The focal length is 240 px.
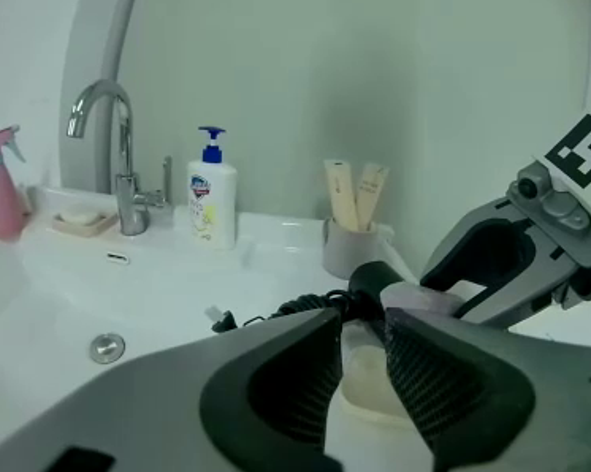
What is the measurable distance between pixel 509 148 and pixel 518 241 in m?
0.666

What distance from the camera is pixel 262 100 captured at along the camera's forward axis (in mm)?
536

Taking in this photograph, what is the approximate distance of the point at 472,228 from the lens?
168 mm

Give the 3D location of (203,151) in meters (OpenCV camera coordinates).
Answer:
(-0.164, -0.140, 0.405)

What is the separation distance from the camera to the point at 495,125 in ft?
1.597

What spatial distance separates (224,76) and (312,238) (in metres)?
0.447

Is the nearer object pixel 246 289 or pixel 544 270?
pixel 544 270

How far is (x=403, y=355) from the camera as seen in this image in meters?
0.086

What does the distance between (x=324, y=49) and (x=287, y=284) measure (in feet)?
1.739

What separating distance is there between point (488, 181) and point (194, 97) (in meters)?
0.869

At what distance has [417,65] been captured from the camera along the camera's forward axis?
45.4 cm

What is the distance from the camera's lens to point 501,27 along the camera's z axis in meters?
0.357

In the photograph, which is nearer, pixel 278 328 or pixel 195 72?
pixel 278 328

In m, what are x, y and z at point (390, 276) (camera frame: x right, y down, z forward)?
(0.098, 0.045, 0.241)

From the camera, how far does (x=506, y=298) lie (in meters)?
0.114

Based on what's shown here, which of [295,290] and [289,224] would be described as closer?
[295,290]

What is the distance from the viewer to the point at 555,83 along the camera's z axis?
38.6cm

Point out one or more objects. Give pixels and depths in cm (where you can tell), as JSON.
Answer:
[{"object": "soap", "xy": [213, 203], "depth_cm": 42.2}, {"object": "dish", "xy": [373, 384]}]
